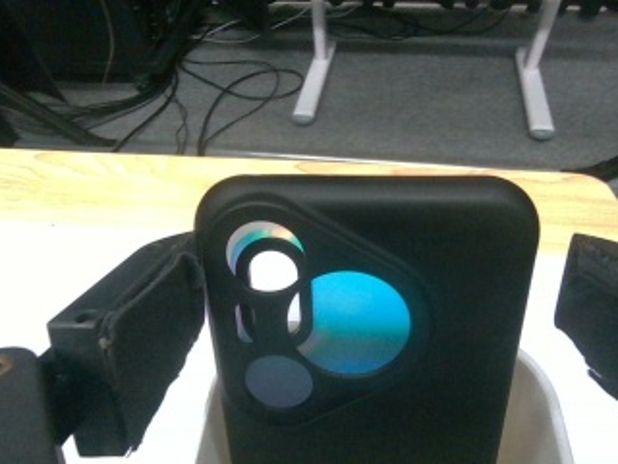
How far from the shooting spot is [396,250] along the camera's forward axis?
81 millimetres

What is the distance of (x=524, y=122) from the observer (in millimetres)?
1306

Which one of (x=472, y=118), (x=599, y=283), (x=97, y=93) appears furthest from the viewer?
(x=97, y=93)

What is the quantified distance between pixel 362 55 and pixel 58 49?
3.312 feet

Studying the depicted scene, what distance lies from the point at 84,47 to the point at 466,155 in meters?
1.194

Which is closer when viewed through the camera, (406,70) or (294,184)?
(294,184)

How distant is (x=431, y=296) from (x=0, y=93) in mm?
1528

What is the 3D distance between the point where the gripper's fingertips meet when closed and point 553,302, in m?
0.173

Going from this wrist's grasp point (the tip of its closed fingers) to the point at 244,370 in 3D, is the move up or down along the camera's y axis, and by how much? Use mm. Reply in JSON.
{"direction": "down", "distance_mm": 24}

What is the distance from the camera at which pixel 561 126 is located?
50.57 inches

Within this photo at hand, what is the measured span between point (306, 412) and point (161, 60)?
5.375 ft

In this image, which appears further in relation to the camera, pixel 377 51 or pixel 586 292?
pixel 377 51

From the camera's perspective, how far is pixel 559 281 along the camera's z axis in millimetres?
237

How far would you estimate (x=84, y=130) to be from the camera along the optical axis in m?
1.367

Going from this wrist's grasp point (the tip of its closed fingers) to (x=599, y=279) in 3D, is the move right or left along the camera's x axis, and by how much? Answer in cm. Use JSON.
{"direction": "right", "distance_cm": 3.8}

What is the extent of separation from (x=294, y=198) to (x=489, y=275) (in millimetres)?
41

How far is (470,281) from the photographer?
8.2 cm

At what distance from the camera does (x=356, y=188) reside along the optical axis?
0.080 m

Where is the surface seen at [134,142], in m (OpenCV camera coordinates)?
(-0.562, -0.291, 1.392)

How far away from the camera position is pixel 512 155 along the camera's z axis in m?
1.225

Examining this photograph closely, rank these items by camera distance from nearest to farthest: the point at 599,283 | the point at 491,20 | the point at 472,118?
1. the point at 599,283
2. the point at 472,118
3. the point at 491,20

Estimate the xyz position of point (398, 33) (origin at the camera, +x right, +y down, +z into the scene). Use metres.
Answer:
(0.371, -0.814, 1.695)

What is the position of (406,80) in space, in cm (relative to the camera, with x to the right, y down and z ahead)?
(35.4, -54.8, 149.2)

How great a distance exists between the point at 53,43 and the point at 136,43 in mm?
224

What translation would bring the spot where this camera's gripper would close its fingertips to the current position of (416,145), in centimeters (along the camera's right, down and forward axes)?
(31.7, -27.3, 116.9)

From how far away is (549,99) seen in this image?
1.368m

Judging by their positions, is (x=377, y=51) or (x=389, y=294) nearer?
(x=389, y=294)
